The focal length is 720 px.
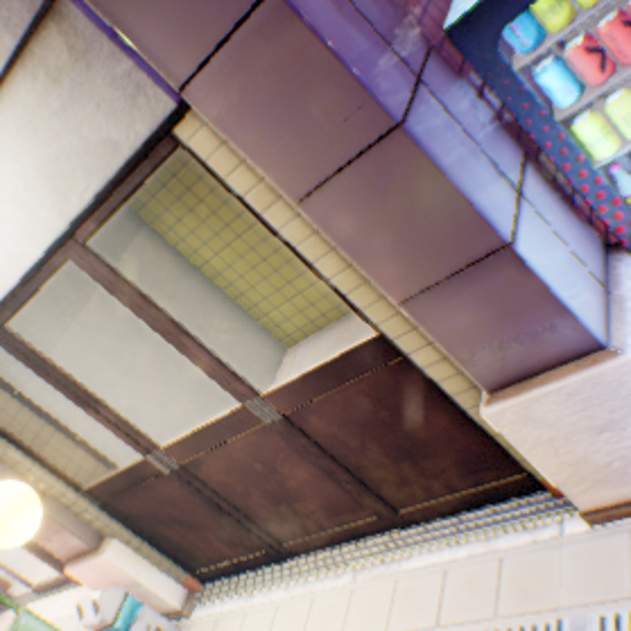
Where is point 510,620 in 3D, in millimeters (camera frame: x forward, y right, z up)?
(3397, 878, -1409)

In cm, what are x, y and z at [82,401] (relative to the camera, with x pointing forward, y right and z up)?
(434, -145, -53)

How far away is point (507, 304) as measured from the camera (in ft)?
9.20

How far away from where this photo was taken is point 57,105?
2672 mm

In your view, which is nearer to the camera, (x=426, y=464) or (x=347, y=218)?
(x=347, y=218)

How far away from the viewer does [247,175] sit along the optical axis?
2.85m

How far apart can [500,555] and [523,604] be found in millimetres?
331

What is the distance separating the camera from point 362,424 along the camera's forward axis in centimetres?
379

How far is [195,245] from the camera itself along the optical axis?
719 cm

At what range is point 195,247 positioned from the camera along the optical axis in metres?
7.21

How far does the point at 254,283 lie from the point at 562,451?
4.56 metres

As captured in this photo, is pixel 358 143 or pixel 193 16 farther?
pixel 358 143

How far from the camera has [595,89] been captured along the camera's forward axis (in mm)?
2946

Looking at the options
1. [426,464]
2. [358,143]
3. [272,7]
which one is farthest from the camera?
[426,464]

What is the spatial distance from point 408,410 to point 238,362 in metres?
3.81

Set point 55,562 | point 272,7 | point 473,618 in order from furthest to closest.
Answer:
point 55,562, point 473,618, point 272,7

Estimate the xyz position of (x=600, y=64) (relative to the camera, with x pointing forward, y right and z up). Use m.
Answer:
(2.87, 1.06, 0.95)

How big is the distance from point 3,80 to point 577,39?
7.15ft

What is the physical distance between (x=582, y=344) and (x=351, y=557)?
2293 mm

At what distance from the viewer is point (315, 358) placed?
23.4 feet

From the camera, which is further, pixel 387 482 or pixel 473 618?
pixel 387 482

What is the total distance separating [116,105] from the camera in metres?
2.61

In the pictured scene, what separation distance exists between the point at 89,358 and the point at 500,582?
3.85 metres
